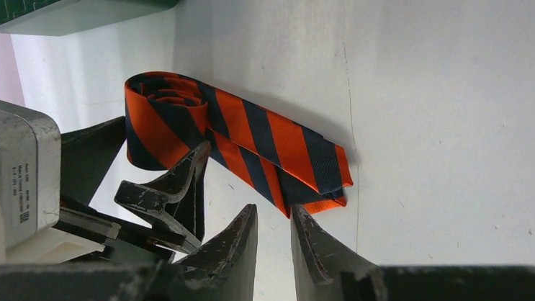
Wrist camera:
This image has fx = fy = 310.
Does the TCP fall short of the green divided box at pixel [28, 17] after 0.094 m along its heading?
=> yes
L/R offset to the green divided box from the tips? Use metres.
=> left 0.214
